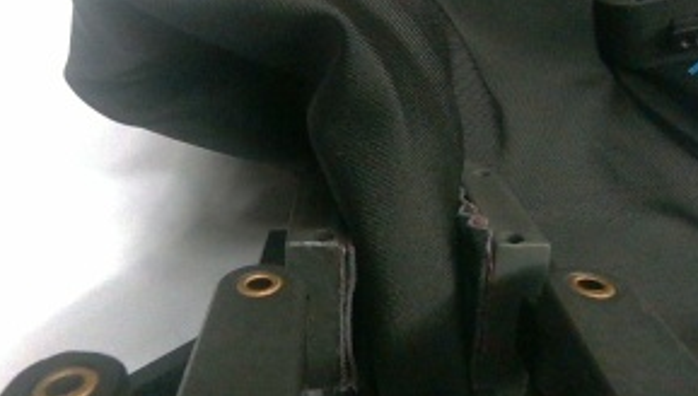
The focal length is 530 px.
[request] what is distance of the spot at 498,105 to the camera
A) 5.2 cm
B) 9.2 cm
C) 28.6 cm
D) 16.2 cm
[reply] D)
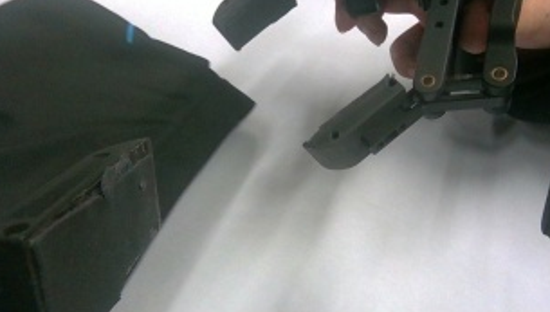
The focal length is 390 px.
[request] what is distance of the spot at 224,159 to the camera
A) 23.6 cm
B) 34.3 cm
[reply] A)
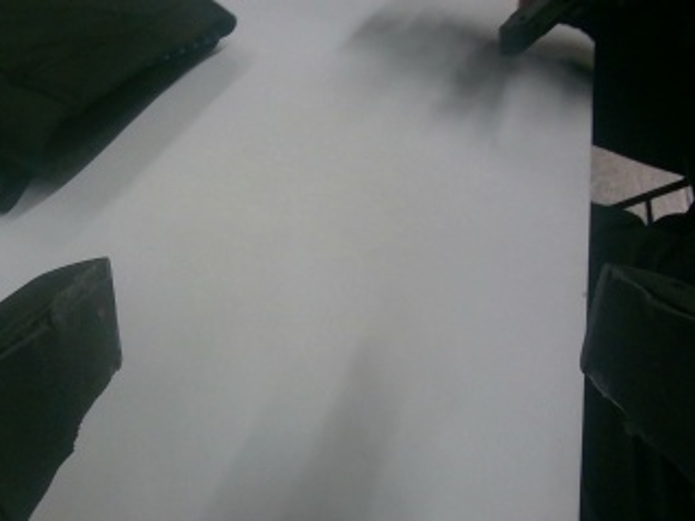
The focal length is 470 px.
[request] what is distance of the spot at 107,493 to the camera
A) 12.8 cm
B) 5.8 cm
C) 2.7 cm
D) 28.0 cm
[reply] A)
